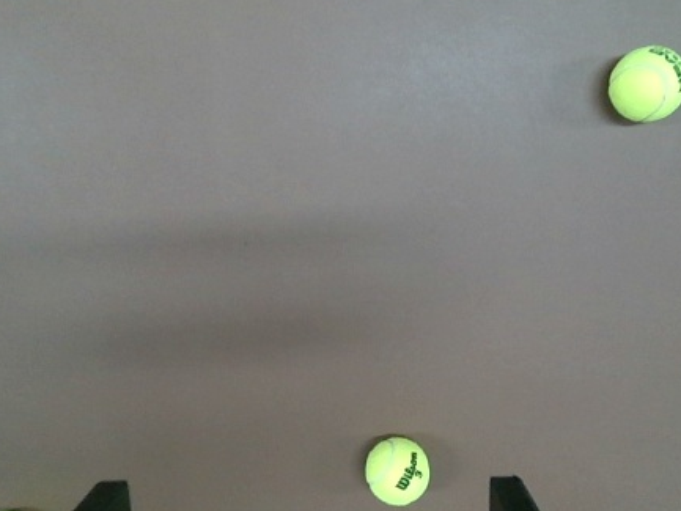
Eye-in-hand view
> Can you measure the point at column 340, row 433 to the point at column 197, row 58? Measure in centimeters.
42.1 cm
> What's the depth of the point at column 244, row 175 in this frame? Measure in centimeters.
62.4 cm
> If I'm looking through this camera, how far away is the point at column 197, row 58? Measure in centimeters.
60.4 cm
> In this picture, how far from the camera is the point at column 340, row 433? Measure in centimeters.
67.2 cm
